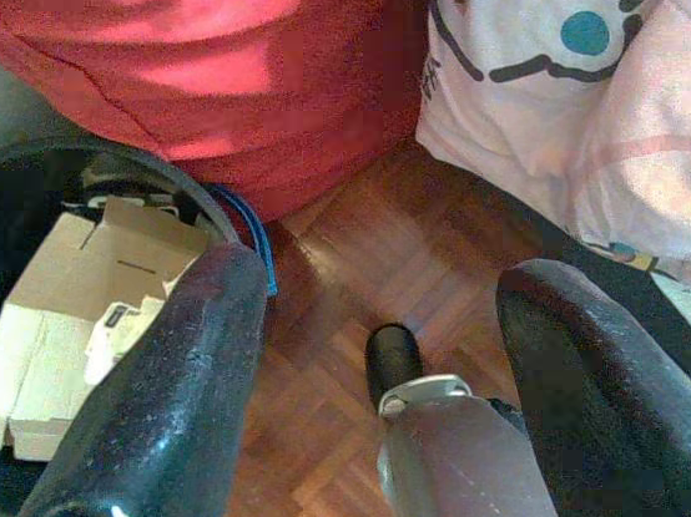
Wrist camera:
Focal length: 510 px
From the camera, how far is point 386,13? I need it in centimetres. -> 40.5
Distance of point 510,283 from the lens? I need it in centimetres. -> 10.0
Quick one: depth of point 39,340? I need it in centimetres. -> 47.2
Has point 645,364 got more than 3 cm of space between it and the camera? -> yes
